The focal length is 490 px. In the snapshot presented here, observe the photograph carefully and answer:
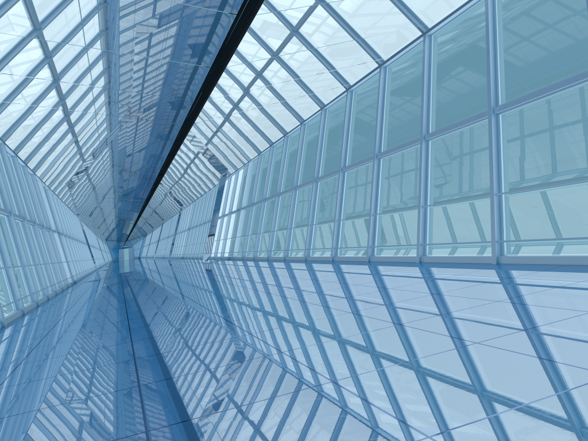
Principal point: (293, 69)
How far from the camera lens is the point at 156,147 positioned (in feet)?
45.8

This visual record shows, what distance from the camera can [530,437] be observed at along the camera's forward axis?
178 centimetres

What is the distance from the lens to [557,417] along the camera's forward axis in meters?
1.91

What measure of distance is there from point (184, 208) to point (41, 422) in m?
40.8

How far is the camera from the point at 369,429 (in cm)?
205

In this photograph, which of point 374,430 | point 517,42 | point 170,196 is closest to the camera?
point 374,430

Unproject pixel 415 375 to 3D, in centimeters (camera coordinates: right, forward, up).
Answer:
(66, 265, -167)

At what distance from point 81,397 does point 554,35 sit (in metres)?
58.9

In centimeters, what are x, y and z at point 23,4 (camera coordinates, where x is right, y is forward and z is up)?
(-349, 628, 84)

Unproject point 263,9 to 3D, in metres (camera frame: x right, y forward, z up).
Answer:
(-0.39, 6.26, 0.77)

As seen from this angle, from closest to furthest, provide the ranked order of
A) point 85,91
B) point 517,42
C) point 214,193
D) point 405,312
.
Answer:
point 405,312, point 85,91, point 214,193, point 517,42

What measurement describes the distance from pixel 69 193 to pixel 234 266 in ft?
33.3

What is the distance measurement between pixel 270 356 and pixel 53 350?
9.73ft

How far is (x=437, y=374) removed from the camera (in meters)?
2.62

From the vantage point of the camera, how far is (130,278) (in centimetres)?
1873

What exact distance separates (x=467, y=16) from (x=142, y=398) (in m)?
53.7

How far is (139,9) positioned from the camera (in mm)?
6257

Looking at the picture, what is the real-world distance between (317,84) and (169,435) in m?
9.75

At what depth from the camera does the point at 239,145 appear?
17764mm

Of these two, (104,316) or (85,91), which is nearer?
(104,316)

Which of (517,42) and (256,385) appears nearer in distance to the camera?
(256,385)

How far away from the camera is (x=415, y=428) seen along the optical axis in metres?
2.00

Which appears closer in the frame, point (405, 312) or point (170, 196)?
point (405, 312)
